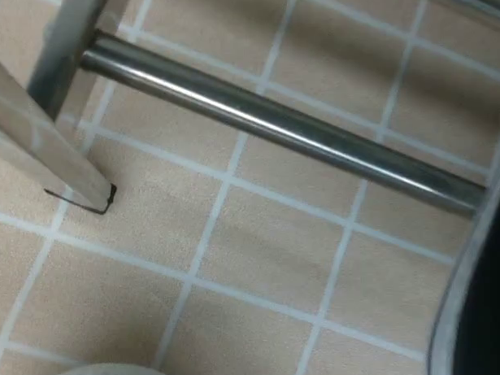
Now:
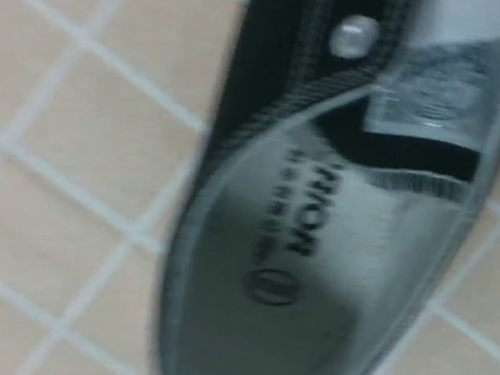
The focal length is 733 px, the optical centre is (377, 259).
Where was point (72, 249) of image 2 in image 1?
out of view
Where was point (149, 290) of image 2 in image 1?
out of view
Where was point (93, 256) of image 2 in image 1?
out of view
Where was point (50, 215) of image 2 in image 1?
out of view
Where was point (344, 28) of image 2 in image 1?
out of view
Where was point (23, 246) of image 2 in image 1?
out of view
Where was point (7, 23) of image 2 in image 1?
out of view
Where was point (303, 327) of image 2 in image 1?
out of view
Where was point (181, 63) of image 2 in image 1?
out of view
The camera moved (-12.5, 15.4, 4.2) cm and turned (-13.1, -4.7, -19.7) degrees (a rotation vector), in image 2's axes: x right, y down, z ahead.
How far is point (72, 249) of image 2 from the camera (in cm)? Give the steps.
In image 1: out of view, so can't triangulate
Depth ≈ 23.8 cm
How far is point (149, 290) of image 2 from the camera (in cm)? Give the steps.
In image 1: out of view, so can't triangulate
Depth ≈ 24.4 cm
